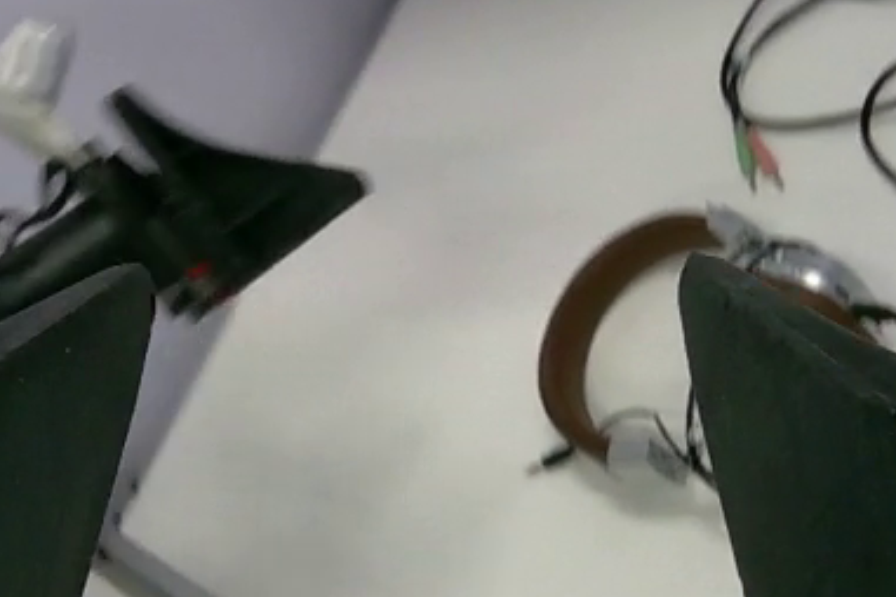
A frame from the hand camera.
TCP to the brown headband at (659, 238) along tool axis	24 cm.
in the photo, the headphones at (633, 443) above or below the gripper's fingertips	Below.
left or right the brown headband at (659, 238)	Right.
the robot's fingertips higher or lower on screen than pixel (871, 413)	Higher.
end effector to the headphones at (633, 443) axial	11 cm.
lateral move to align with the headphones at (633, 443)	Right: 10 cm.
